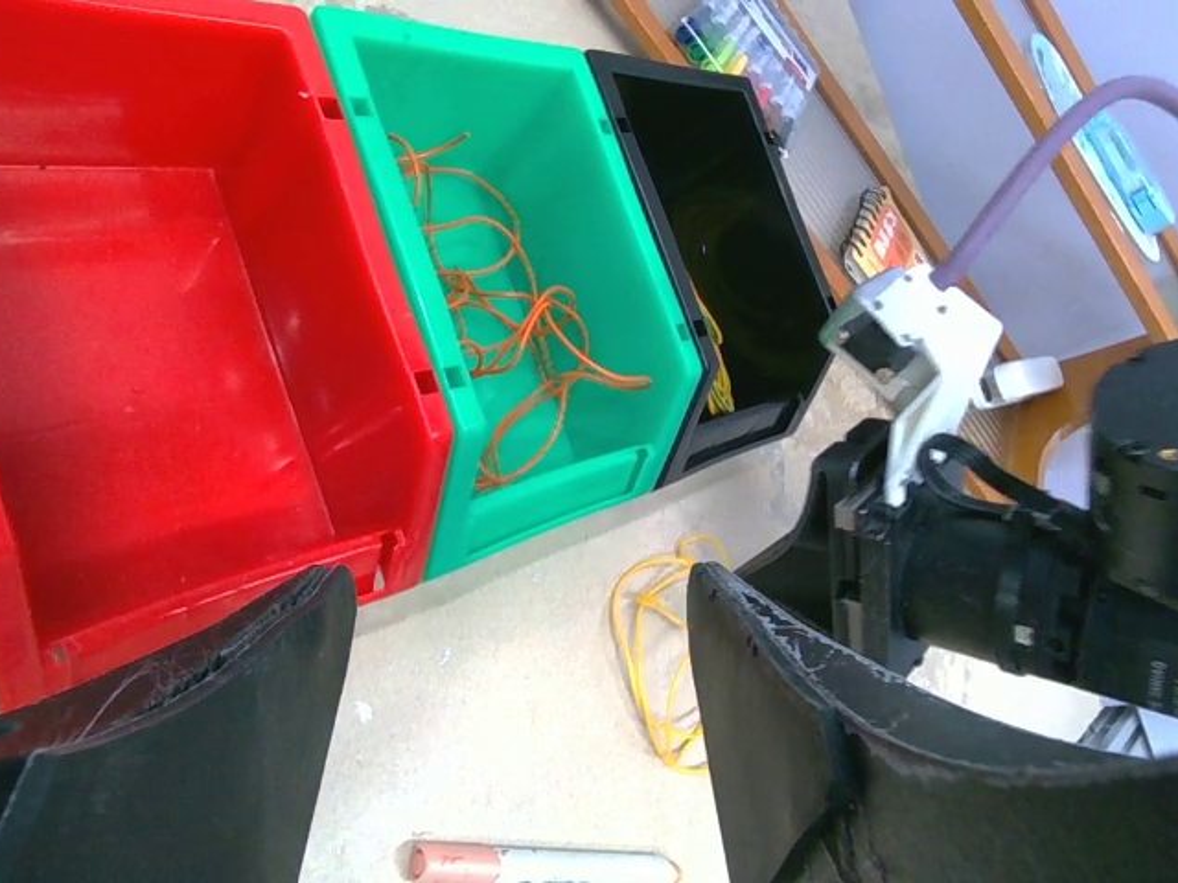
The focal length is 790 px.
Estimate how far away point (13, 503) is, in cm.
22.5
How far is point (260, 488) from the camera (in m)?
0.27
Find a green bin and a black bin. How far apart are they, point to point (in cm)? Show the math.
Green bin: pixel (435, 83), depth ~ 28.7 cm
Black bin: pixel (685, 111), depth ~ 38.1 cm
Difference in the image plane ~ 11.1 cm
Depth difference = 38.1 - 28.7 = 9.4 cm
Straight-line distance = sqrt(difference in the image plane**2 + depth difference**2) = sqrt(11.1**2 + 9.4**2) = 14.5 cm
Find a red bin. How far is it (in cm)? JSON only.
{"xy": [105, 203], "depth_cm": 26.3}
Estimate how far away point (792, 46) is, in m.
0.54
